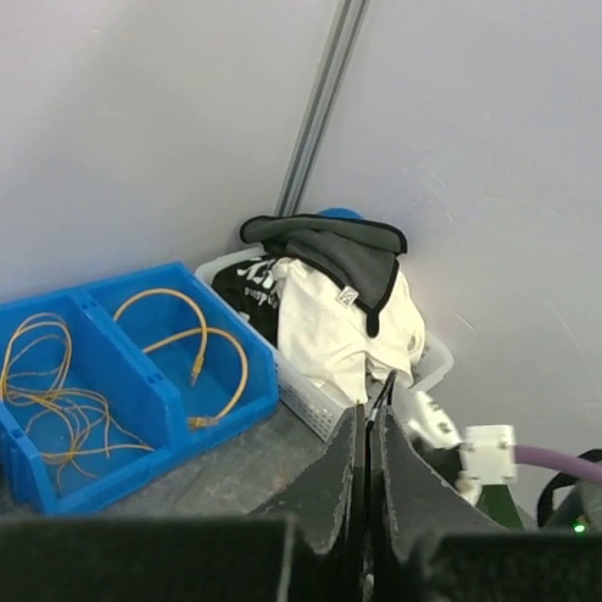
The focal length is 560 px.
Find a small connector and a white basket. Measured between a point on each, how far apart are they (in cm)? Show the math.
Small connector: pixel (487, 451), depth ≈ 23.2 cm
White basket: pixel (318, 410), depth ≈ 76.5 cm
Offset in the image plane ≈ 13.1 cm
Depth offset = 76.5 − 23.2 = 53.3 cm
Distance = √(offset in the image plane² + depth offset²) = √(13.1² + 53.3²) = 54.9 cm
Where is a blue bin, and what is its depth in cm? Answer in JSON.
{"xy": [153, 398], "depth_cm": 61.8}
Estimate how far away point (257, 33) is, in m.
0.695
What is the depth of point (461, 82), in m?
0.733
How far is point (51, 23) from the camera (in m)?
0.512
